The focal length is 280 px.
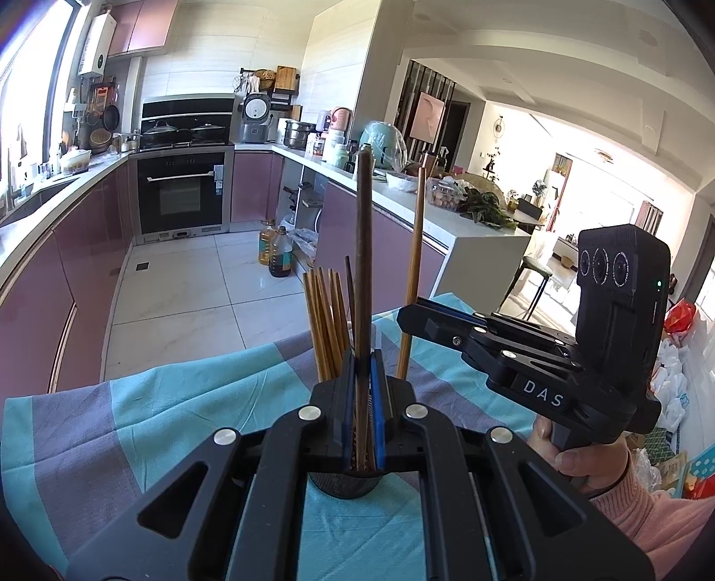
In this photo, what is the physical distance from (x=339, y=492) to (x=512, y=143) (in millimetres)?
5478

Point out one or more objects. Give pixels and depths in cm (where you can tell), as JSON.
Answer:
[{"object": "dark brown chopstick", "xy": [363, 250], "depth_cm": 10.8}, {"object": "black mesh holder", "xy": [344, 487]}]

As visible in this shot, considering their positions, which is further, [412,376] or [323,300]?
[412,376]

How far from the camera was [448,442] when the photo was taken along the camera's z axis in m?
0.064

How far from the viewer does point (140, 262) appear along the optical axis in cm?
159.0

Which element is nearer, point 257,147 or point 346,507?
point 346,507

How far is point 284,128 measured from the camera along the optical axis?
6.192 ft

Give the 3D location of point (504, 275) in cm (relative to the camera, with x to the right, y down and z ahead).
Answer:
(62.5, -6.4, 108.3)

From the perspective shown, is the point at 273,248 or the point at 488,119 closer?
the point at 273,248

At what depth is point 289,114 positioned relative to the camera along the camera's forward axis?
229.2 cm

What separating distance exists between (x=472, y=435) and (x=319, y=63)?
2713mm

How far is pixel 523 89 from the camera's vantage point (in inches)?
103.09

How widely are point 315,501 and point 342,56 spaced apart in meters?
2.381

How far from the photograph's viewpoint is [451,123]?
3674mm

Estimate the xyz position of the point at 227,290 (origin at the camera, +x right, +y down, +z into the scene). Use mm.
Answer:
(-847, -2, 1591)

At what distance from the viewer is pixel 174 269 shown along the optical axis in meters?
1.624

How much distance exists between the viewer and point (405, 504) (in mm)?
228

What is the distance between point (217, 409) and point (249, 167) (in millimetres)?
2212
